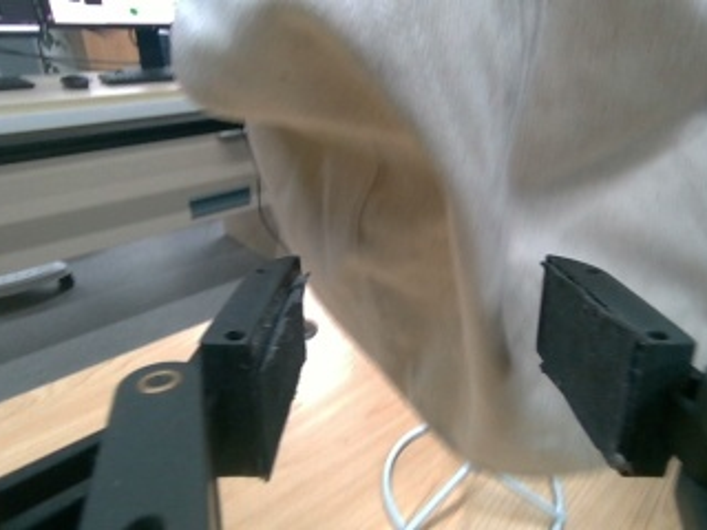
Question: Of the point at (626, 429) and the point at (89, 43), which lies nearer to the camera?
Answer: the point at (626, 429)

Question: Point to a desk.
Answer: (45, 166)

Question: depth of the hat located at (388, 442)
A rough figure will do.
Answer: not found

